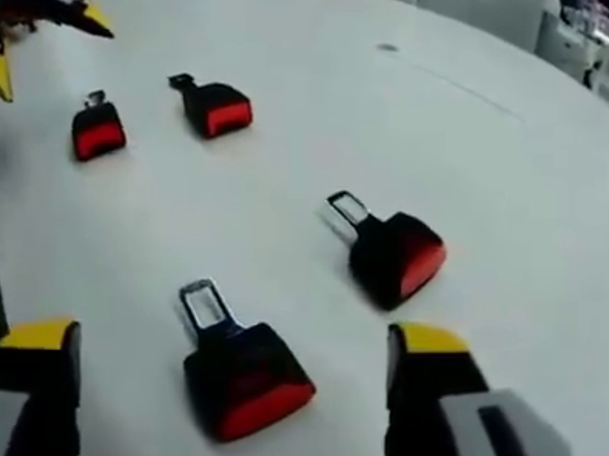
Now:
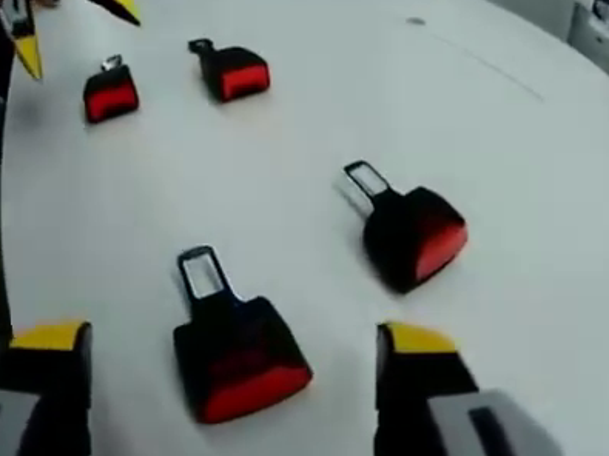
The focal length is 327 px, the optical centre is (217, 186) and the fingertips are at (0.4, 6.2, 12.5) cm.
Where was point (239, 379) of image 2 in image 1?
[247, 398]
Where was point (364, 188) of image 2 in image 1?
[347, 217]
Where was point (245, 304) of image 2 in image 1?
[247, 330]
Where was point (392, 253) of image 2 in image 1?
[377, 274]
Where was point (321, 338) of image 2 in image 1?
[318, 359]
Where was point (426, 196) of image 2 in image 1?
[405, 220]
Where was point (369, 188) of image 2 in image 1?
[352, 217]
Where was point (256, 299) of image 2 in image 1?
[258, 325]
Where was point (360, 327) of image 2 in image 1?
[351, 347]
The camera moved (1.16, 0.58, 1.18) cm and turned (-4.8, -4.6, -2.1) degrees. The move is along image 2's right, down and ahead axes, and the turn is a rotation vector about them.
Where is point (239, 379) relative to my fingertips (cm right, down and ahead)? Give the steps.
Same point in image 1: (247, 398)
Lens distortion: too large to triangulate
Depth by eye ≈ 11.0 cm
Right of the camera ≈ 0.8 cm
Down from the camera ≈ 7.4 cm
From the fingertips = (right, down, depth) - fingertips = (0.8, 7.4, 11.0) - (0.4, 6.2, 12.5) = (0.4, 1.2, -1.5) cm
Is that point where the fingertips would close? maybe
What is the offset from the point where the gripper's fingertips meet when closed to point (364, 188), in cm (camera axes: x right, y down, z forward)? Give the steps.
Same point in image 1: (347, 217)
Lens distortion: too large to triangulate
Depth by eye ≈ 18.7 cm
Right of the camera ≈ 9.0 cm
Down from the camera ≈ 0.1 cm
From the fingertips = (right, down, depth) - fingertips = (9.0, 0.1, 18.7) - (0.4, 6.2, 12.5) = (8.6, -6.1, 6.2) cm
Is that point where the fingertips would close? no
